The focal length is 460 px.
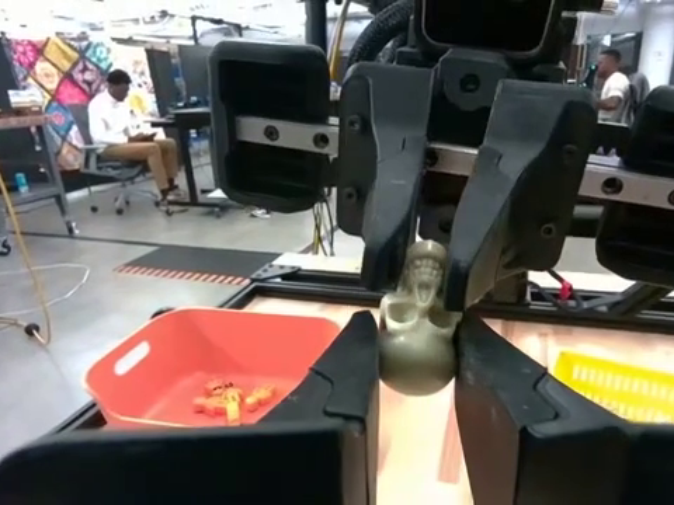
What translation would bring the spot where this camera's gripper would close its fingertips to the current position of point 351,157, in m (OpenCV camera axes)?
(-0.014, -0.052, 0.045)

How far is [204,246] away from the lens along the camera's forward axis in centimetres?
354.2

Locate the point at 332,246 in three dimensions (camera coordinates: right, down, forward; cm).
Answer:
(-1.0, -1.6, 122.7)

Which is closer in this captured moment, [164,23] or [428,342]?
[428,342]

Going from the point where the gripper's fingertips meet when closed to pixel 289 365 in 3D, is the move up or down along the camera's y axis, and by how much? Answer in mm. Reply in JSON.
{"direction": "down", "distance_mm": 96}

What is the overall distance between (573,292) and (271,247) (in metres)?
2.93

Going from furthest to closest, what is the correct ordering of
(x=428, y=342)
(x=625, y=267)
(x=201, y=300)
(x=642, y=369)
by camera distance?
(x=201, y=300) > (x=642, y=369) > (x=625, y=267) > (x=428, y=342)

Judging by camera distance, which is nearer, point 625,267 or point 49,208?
point 625,267

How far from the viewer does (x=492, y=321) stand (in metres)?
0.57

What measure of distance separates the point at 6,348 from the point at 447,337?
2.78 m

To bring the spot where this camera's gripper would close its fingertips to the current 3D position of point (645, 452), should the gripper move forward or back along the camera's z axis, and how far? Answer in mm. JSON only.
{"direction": "back", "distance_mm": 75}

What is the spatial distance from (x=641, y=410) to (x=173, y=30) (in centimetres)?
593.3

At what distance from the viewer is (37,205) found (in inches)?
189.00

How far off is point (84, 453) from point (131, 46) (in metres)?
5.66

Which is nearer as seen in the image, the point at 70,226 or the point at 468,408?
the point at 468,408

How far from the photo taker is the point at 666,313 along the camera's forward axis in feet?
1.71

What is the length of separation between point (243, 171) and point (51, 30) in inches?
239.06

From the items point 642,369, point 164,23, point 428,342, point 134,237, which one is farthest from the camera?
point 164,23

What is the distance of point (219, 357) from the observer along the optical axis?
1.630 ft

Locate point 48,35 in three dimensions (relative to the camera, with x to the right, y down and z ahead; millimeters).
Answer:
(-2915, -2201, 4855)

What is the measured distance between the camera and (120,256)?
11.384 feet

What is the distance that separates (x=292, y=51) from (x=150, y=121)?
4.45 meters

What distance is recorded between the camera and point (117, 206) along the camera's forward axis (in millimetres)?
4567

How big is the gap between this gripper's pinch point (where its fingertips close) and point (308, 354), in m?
0.37

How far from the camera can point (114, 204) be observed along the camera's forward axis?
4.89m

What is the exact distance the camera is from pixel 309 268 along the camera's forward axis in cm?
75.0

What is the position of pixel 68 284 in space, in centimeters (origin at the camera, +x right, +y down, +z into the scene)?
(-171.6, 20.4, 304.8)
